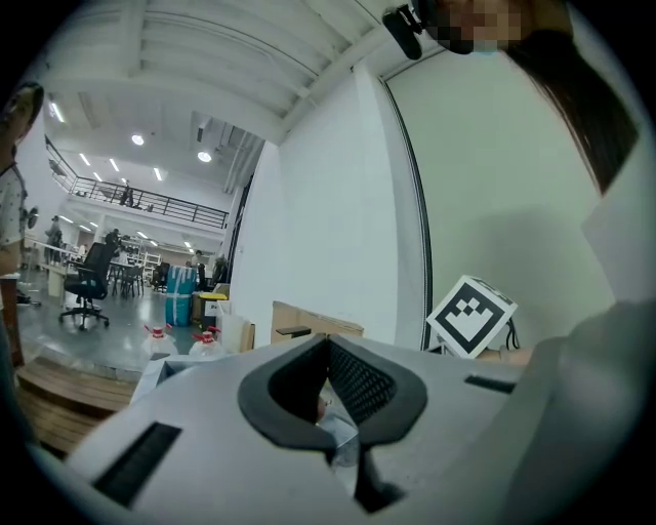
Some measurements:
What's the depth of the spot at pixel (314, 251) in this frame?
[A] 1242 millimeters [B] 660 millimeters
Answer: B
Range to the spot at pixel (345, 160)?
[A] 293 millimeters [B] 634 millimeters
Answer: B
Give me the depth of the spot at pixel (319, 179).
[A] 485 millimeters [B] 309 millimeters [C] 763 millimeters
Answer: C
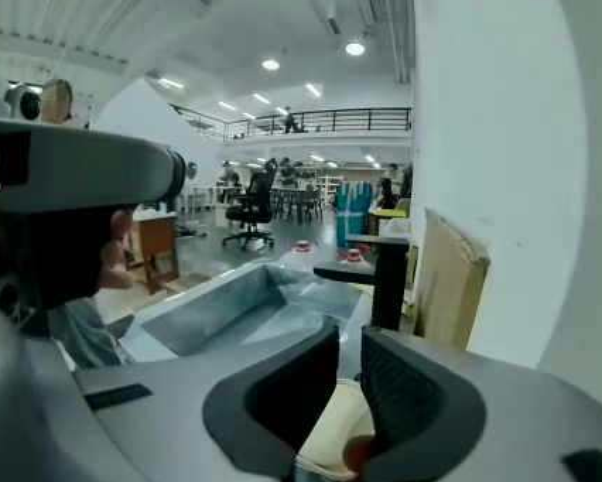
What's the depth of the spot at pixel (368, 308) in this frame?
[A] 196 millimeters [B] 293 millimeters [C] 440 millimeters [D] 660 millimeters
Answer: C
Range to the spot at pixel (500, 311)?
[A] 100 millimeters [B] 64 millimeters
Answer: A
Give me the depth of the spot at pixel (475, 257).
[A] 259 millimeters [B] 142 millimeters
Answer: B
